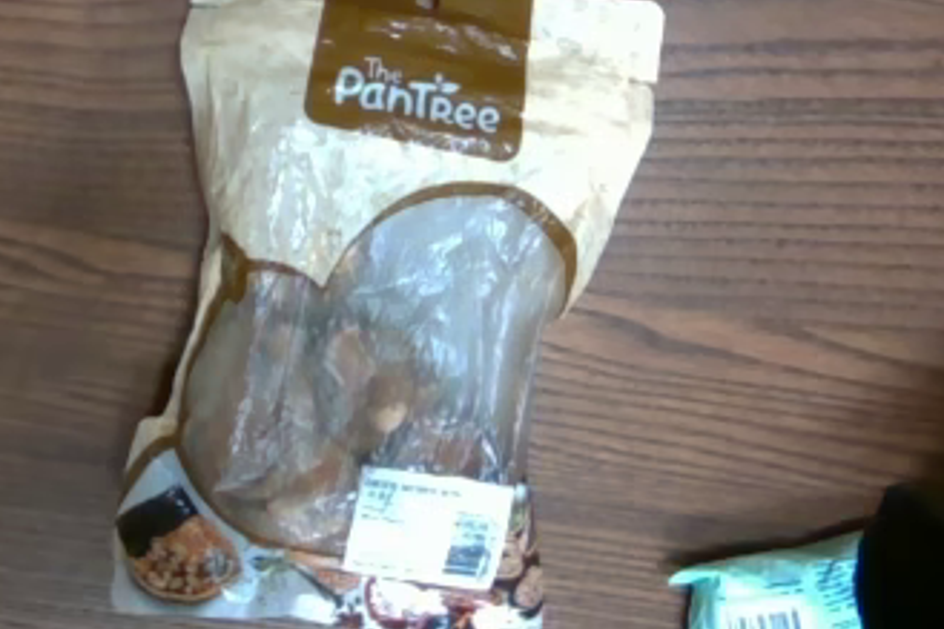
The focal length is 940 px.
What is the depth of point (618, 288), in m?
0.334
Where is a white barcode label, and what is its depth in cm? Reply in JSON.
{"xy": [431, 521], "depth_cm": 29.5}
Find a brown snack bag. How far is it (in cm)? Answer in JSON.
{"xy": [426, 107], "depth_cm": 29.8}
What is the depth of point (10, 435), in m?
0.322
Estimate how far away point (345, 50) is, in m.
0.301
